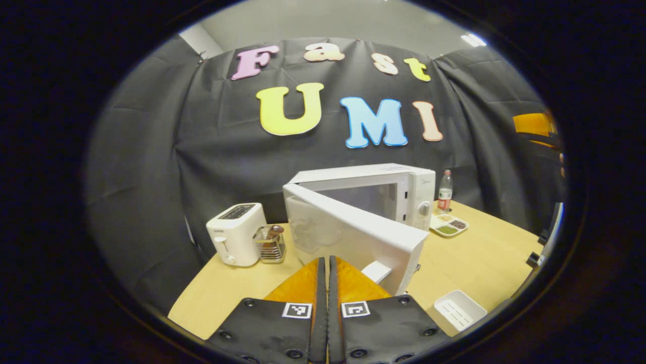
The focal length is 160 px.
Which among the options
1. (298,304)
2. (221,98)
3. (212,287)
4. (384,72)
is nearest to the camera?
(298,304)

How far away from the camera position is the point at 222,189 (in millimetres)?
720

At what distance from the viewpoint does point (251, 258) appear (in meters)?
0.428

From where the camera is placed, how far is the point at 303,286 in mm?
91

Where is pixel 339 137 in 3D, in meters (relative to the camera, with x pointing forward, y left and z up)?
(0.782, -0.081, 0.275)

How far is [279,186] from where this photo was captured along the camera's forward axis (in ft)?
2.536

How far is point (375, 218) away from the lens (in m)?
0.162

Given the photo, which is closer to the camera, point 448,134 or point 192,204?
point 192,204

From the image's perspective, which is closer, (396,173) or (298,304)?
(298,304)

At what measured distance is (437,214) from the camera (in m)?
0.623

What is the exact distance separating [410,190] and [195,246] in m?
1.093

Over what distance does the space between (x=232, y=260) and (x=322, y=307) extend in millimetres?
468

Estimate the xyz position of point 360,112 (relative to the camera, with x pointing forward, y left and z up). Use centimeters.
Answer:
(77.4, -19.7, 44.0)

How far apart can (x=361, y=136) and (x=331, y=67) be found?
0.531m

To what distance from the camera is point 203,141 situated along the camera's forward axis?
2.161ft

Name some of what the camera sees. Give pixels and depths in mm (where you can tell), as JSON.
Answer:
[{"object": "small white tray", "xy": [460, 309]}, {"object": "divided food tray", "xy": [448, 224], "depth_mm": 505}, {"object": "bottle", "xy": [444, 190], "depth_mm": 602}, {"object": "glass holder", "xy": [270, 244]}, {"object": "white toaster", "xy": [235, 233], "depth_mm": 391}, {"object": "white microwave", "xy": [411, 184], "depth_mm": 429}]

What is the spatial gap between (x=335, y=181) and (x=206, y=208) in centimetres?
76.0

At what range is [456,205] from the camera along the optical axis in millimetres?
681
